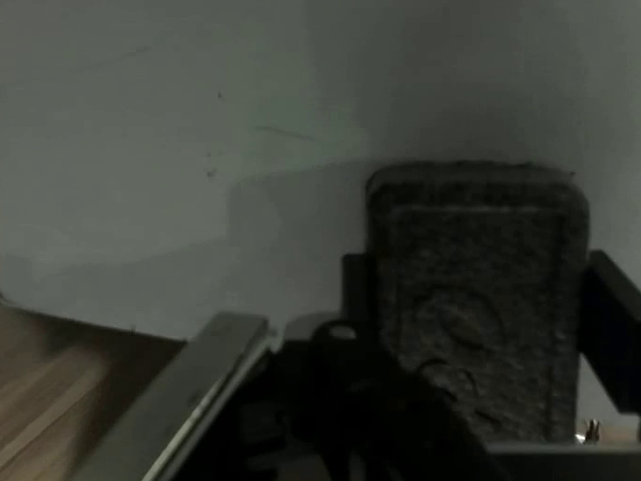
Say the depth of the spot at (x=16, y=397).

64.0 centimetres.

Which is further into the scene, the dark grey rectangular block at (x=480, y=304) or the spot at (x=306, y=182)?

The spot at (x=306, y=182).

